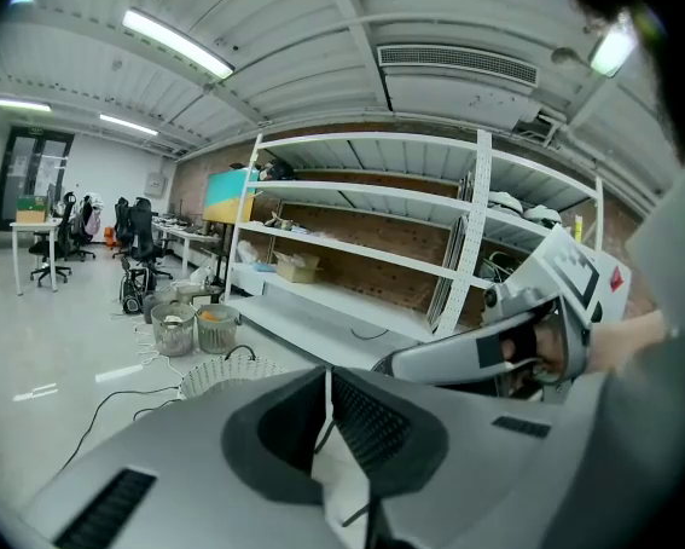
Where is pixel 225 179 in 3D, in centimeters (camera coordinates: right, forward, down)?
(-155.0, 198.8, -129.2)

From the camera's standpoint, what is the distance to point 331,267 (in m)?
2.010

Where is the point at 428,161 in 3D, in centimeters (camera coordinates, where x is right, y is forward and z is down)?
(71.4, 129.2, -92.1)

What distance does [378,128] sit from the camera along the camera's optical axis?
1743mm

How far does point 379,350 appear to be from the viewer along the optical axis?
1615 mm

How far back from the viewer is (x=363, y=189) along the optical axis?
3.873ft

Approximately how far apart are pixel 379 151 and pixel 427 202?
26.87 inches

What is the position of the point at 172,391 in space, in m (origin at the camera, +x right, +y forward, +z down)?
(-0.971, 0.676, 0.683)

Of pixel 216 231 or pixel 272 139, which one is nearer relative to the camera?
pixel 272 139

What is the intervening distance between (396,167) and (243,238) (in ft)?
7.384

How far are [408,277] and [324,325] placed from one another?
38.72 inches

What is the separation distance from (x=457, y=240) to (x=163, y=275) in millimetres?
3891

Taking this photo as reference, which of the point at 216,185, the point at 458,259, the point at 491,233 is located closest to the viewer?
the point at 491,233

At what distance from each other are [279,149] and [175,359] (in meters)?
2.086

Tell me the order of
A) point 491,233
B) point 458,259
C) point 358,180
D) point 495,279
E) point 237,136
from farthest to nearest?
point 237,136 > point 358,180 > point 458,259 > point 491,233 > point 495,279

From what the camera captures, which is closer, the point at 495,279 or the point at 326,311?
the point at 495,279

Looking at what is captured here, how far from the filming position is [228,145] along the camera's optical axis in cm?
267.1

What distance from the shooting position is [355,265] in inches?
75.24

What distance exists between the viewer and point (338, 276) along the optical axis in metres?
1.985

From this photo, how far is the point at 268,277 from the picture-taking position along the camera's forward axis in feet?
5.044

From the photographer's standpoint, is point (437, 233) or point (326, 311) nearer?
point (437, 233)

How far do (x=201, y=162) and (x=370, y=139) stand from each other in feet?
13.649

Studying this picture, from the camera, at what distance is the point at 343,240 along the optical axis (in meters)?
1.945
